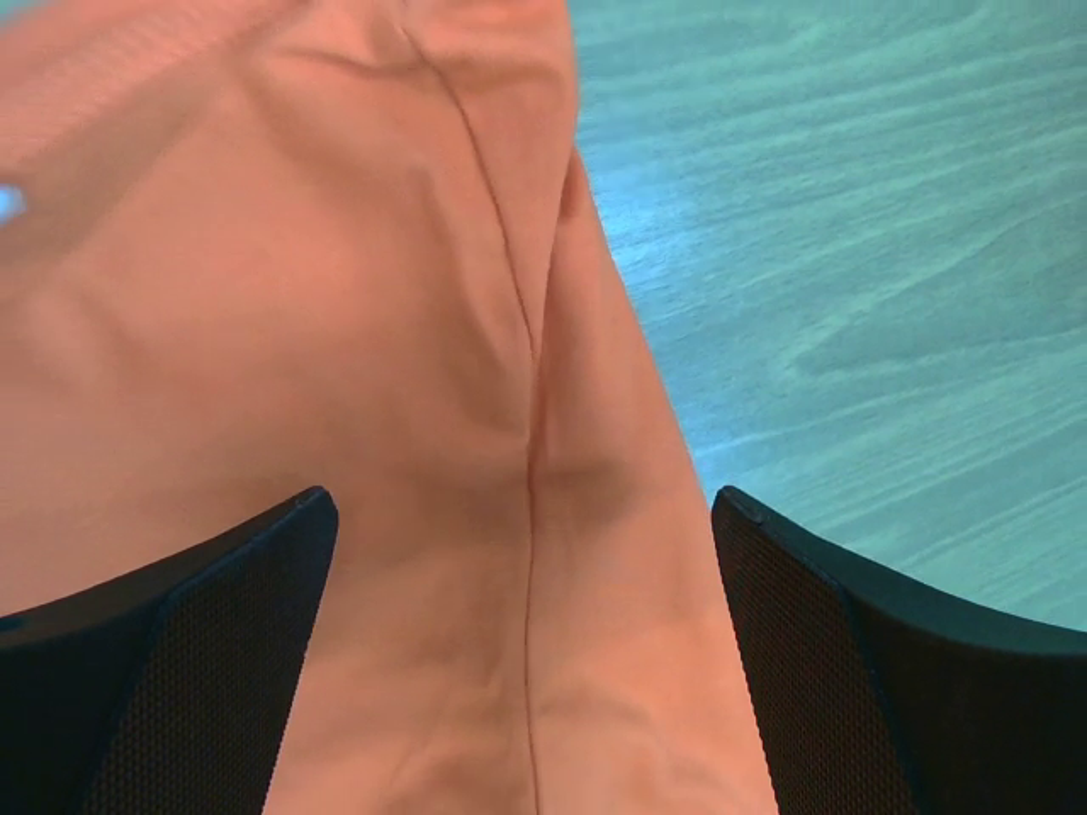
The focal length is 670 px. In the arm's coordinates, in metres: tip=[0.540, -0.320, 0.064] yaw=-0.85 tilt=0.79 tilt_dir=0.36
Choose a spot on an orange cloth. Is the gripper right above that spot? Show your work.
Orange cloth: pixel (303, 258)
Going straight down, the gripper lands at: (483, 467)
Offset right in the picture ≈ -0.044 m
Offset up in the picture ≈ 0.055 m
Picture right, in the arm's axes = (cos(yaw), sin(yaw)) = (cos(-0.85), sin(-0.85)) = (0.660, -0.751)
Picture up, in the arm's axes = (-sin(yaw), cos(yaw)) = (0.751, 0.660)
Move = offset right * picture right + offset up * picture up = -0.044 * (0.660, -0.751) + 0.055 * (0.751, 0.660) = (0.012, 0.069) m
Target = tip + move = (0.540, -0.320) + (0.012, 0.069) = (0.552, -0.251) m
Length of the move = sqrt(0.012^2 + 0.069^2) = 0.070 m
Lined up (within 0.02 m)? 0.070 >= 0.02, so no
